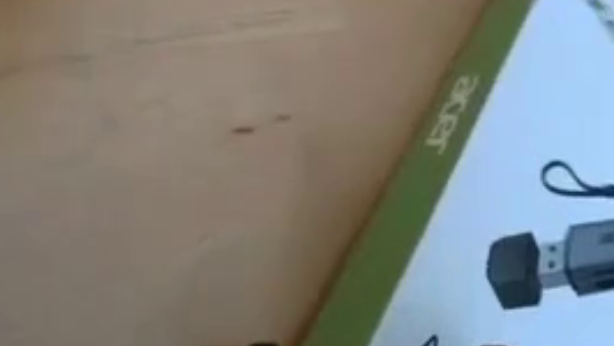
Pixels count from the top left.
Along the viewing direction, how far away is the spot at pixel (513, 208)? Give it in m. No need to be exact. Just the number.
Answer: 0.12
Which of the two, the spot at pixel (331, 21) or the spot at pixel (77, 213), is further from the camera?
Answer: spot at pixel (331, 21)
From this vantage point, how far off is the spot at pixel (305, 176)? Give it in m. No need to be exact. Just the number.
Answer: 0.12
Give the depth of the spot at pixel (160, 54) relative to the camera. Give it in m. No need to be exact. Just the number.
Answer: 0.11
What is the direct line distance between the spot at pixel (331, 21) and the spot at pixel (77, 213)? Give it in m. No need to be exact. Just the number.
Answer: 0.06
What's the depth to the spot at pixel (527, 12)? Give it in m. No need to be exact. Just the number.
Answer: 0.14
